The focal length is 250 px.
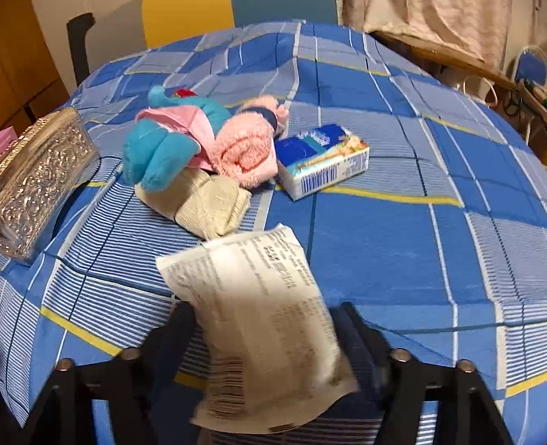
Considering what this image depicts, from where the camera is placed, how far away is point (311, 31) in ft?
1.484

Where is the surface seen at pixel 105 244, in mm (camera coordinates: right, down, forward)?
(-147, 17, 179)

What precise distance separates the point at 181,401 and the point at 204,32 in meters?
1.027

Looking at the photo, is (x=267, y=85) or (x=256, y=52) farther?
(x=256, y=52)

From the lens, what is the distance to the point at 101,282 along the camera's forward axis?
15.3cm

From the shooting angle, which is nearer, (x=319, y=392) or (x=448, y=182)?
(x=319, y=392)

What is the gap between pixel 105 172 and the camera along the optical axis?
0.250m

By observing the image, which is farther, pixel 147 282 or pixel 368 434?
pixel 147 282

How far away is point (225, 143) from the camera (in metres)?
0.168

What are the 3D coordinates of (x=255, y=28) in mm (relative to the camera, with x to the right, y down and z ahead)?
(-41, -515, 500)

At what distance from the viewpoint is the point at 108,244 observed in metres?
0.179

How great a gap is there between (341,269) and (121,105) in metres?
0.522

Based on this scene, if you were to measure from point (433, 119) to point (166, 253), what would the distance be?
34.9 cm

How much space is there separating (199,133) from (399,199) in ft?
0.531

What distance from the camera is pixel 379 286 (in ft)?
0.447

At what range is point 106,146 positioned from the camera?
0.290 m

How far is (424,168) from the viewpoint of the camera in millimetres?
198

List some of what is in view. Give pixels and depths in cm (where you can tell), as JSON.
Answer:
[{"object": "worktop", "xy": [406, 247], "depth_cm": 15.1}, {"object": "white printed packet", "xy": [263, 319]}]
